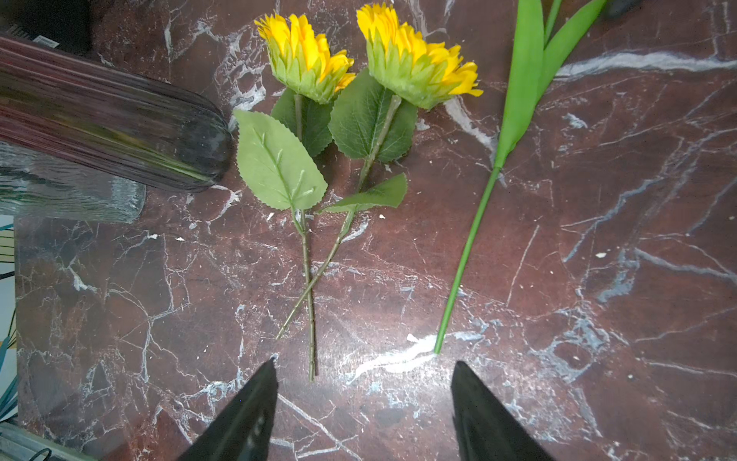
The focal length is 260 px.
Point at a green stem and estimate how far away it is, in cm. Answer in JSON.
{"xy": [495, 171], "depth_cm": 19.6}
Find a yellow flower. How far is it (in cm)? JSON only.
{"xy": [420, 69], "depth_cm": 16.6}
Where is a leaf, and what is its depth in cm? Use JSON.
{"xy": [280, 173], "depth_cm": 22.8}
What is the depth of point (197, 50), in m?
0.32
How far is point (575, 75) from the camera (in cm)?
18.3
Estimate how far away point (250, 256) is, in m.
0.29
